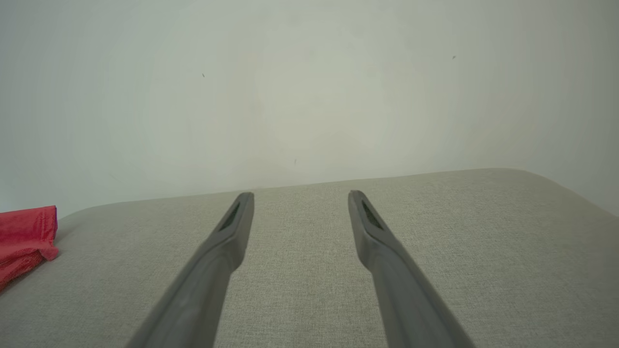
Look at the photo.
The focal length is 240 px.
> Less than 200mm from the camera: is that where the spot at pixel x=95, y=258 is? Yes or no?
no
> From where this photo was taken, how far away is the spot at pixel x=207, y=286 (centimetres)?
6.9cm
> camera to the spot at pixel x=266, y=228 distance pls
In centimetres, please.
34.6cm
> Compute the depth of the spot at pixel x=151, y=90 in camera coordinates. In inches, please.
23.5in
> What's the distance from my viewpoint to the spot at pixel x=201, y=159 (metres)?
0.667m
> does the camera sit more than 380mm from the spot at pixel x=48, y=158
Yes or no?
yes
